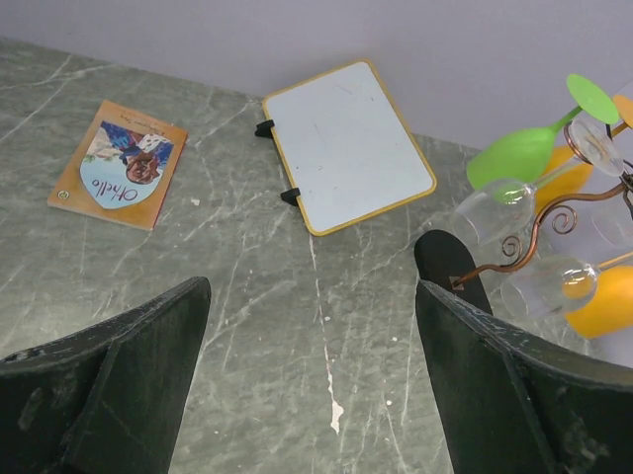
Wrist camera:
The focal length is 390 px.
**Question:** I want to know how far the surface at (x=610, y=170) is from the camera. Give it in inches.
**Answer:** ~14.3 in

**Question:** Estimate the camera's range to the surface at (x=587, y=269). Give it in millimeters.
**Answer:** ~456 mm

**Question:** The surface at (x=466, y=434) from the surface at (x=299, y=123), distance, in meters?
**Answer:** ~0.626 m

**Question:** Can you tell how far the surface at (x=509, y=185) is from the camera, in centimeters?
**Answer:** ~44.6 cm

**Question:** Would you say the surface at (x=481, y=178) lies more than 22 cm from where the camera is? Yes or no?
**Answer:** Yes

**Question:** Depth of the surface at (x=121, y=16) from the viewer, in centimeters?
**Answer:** ~58.7 cm

